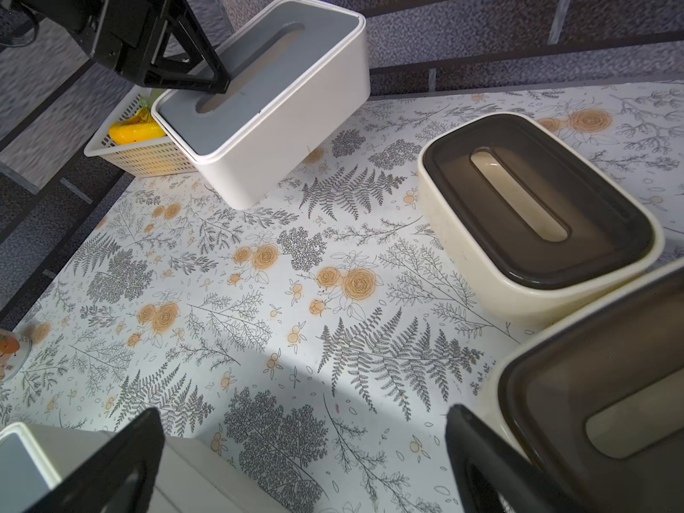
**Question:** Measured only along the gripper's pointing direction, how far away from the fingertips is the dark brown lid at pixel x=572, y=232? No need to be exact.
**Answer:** about 15 cm

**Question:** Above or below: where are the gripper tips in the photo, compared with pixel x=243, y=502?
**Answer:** above

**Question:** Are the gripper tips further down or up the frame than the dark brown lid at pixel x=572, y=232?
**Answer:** down

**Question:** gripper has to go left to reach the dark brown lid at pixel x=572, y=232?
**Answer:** no

